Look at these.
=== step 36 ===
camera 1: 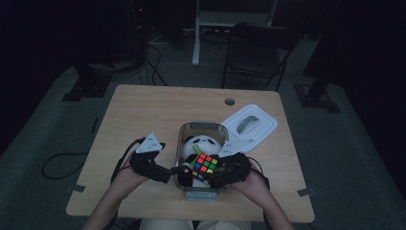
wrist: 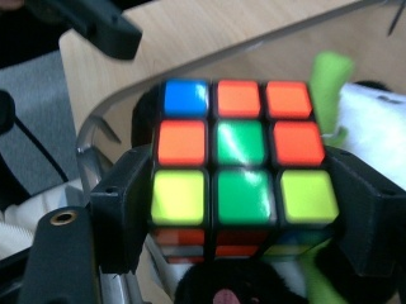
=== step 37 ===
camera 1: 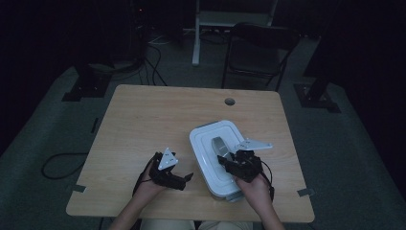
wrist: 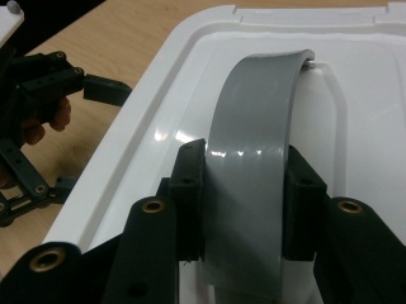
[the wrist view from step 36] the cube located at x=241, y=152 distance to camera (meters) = 0.084
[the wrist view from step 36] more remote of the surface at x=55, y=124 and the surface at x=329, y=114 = surface at x=55, y=124
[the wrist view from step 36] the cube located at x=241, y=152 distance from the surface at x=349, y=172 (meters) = 0.030
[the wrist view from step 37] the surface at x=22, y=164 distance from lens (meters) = 0.176
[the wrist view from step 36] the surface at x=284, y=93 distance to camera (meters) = 0.098
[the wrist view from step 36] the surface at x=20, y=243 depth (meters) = 0.317
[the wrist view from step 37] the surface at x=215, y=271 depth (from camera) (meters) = 0.091
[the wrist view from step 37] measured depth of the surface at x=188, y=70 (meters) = 0.196
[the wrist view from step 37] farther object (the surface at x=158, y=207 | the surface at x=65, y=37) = surface at x=65, y=37
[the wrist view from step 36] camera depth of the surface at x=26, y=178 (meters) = 1.077
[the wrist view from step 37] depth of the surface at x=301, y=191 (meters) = 0.073
